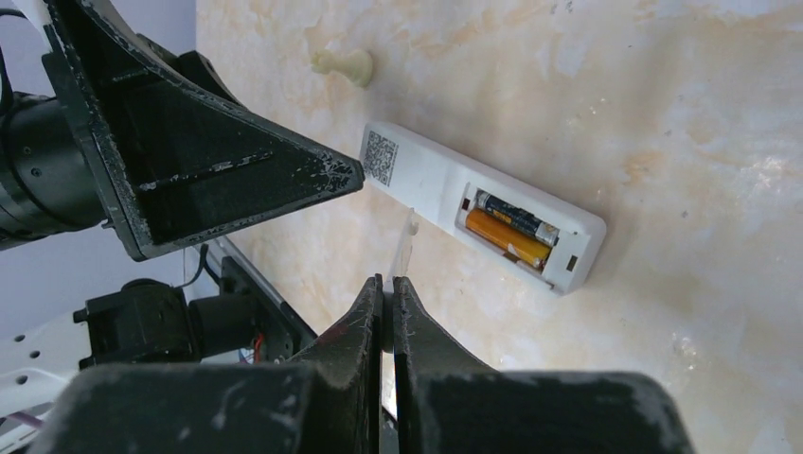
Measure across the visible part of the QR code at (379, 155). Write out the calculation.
True size ~ 2.5 cm
Opposite edges: (375, 178), (384, 137)
Size in the image = sqrt((384 - 375)**2 + (178 - 137)**2) = 42 px
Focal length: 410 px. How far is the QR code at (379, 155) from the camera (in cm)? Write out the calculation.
Distance = focal length * true size / size in the image = 410 * 2.5 / 42 = 24.4 cm
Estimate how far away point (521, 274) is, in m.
0.176
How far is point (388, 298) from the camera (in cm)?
12.2
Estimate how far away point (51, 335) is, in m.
0.336
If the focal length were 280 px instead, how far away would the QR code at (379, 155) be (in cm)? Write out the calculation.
Distance = focal length * true size / size in the image = 280 * 2.5 / 42 = 16.7 cm
